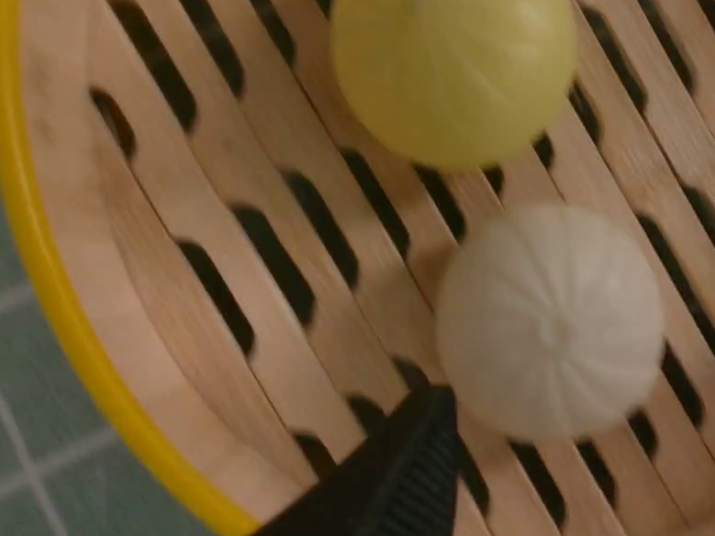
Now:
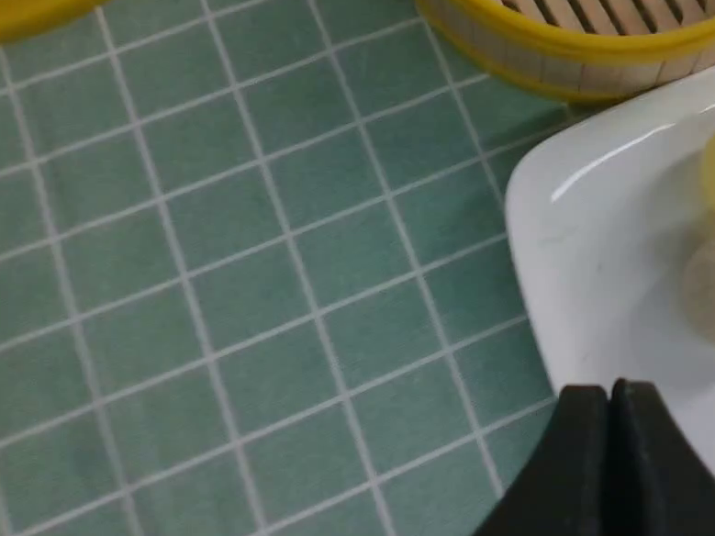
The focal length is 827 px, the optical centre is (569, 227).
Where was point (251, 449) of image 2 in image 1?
out of view
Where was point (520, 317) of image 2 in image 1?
out of view
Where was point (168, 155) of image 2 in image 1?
out of view
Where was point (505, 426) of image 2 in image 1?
out of view
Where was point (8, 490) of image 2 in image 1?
out of view
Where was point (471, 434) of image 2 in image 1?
out of view
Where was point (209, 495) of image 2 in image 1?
out of view
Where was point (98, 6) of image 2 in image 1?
out of view
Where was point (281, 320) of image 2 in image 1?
out of view
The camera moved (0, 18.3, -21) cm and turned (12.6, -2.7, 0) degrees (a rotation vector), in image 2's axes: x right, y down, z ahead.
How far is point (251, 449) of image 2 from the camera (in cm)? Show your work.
Same point in image 1: out of view, so can't triangulate
Depth by eye ≈ 36.8 cm
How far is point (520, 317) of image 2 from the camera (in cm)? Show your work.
Same point in image 1: out of view, so can't triangulate
Depth by eye ≈ 39.3 cm
